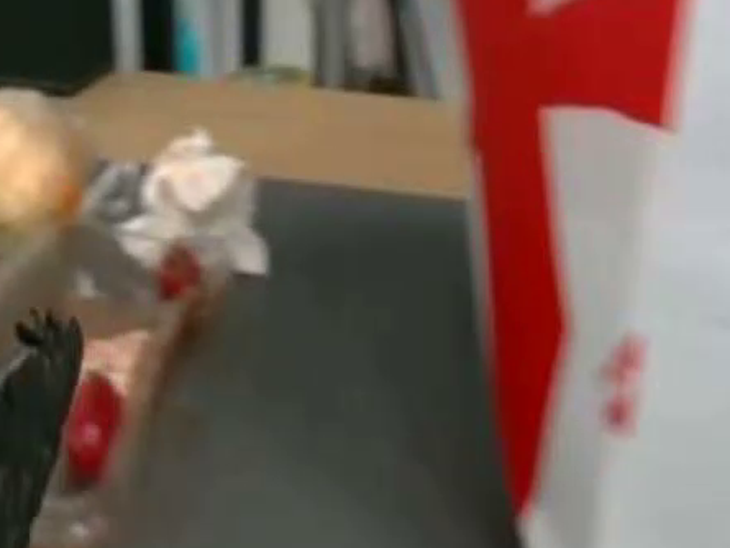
I want to know how far the spot at pixel [448, 535] is from the camera. (in cm)
30.3
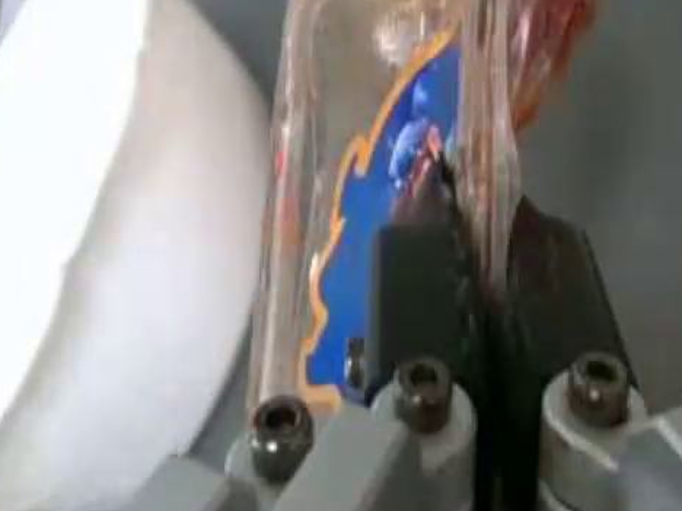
I want to know how far the spot at pixel [12, 312] is from the camera. (in cm)
42.0
